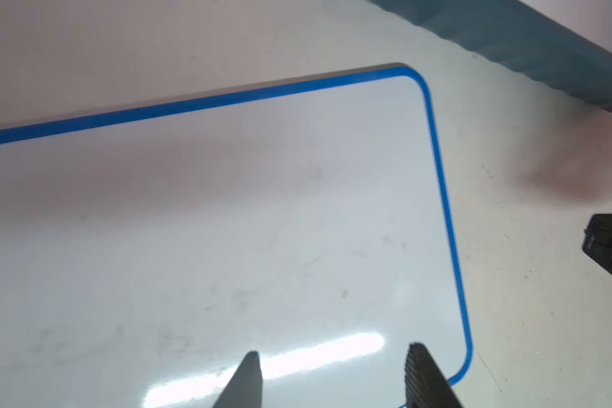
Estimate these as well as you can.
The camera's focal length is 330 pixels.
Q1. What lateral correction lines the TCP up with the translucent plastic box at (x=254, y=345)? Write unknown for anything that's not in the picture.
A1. unknown

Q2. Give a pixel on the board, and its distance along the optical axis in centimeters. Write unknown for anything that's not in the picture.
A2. (x=156, y=228), 16.8 centimetres

